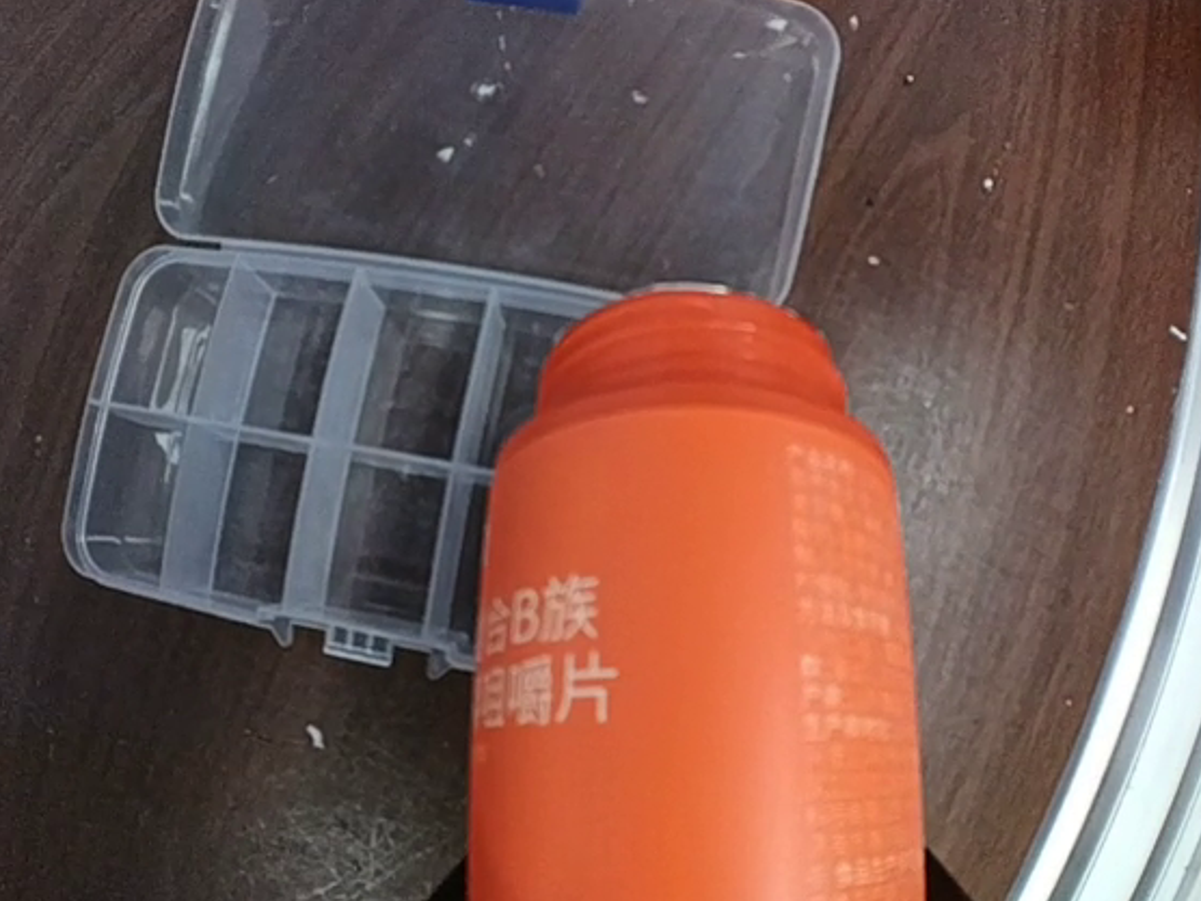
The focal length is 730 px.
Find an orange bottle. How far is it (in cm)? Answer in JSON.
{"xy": [698, 765], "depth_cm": 6.0}
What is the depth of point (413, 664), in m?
0.128
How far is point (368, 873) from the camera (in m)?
0.123
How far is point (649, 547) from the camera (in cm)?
6.9
